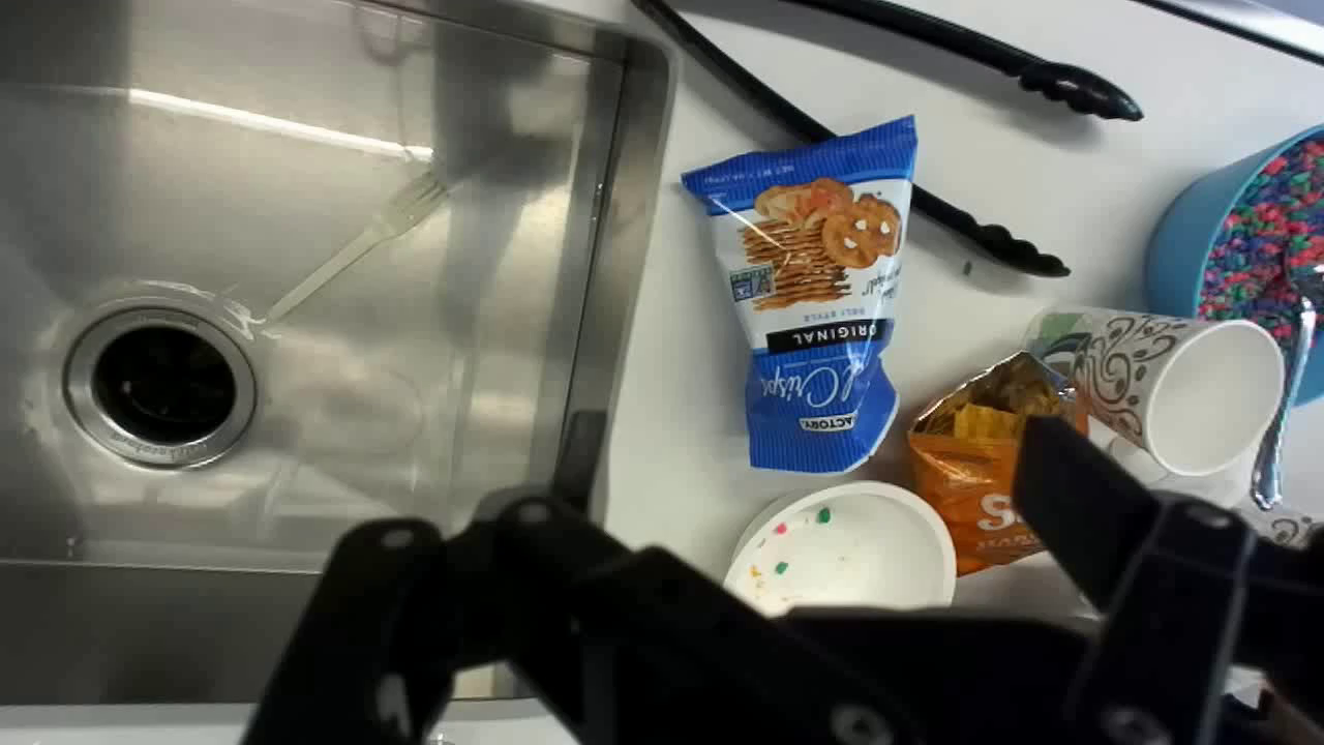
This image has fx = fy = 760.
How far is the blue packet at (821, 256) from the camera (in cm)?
39.0
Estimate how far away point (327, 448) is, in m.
0.59
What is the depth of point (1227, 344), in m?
0.40
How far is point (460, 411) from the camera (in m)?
0.60
